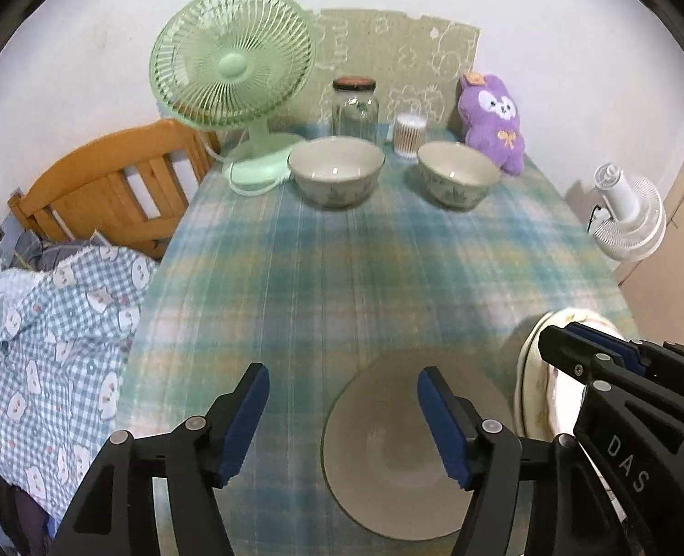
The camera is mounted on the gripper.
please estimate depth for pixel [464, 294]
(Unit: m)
about 0.290 m

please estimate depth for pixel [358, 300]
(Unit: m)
about 0.287 m

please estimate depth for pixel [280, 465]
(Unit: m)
about 0.189 m

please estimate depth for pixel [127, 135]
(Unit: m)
about 0.448 m

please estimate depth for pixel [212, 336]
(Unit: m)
about 0.262 m

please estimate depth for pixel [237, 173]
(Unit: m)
about 0.430 m

